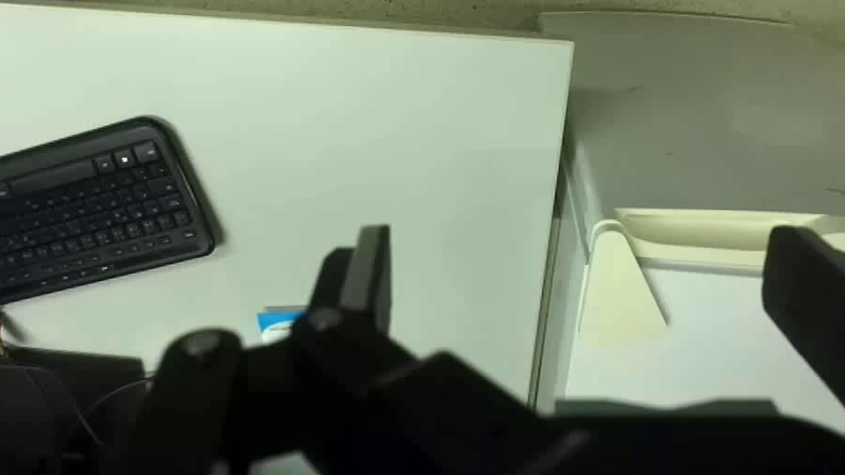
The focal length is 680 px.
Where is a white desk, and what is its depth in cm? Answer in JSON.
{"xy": [375, 138], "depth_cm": 71.3}
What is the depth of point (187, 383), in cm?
9.8
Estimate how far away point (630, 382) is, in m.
0.641
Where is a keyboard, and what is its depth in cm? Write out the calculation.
Location: (31, 222)
Edge pixels: (10, 154), (45, 295)
Span in the image = sqrt((45 - 10)^2 + (295 - 154)^2) = 145 px
True span: about 17.3 cm
Distance from the camera = focal length * true span / span in the image = 680 * 17.3 / 145 = 81.1 cm
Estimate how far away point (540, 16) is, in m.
1.369
